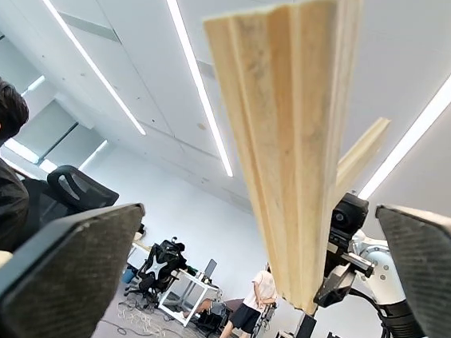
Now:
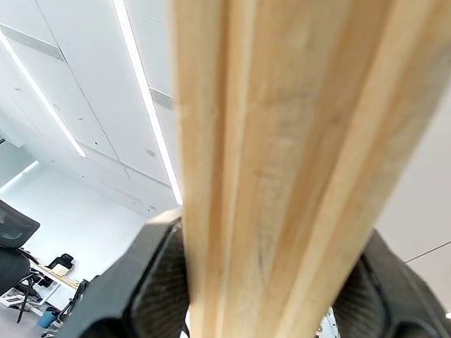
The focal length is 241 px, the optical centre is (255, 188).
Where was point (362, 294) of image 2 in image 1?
on the gripper
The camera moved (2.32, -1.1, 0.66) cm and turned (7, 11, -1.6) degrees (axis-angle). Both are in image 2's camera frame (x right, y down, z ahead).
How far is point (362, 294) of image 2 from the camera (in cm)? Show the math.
In image 1: it moves with the camera, so can't triangulate
Estimated depth ~ 6.2 cm
